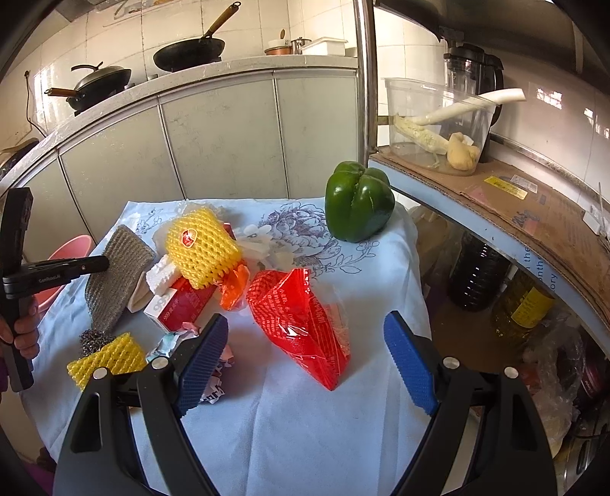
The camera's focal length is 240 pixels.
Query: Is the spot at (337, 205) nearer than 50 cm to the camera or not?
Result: yes
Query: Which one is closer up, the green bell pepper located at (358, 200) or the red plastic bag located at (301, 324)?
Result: red plastic bag
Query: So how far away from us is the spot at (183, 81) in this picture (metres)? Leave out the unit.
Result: 0.50
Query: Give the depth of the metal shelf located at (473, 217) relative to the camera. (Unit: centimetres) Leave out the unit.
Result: 28
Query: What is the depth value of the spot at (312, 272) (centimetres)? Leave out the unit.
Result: 25
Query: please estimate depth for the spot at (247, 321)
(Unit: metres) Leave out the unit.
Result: 0.20
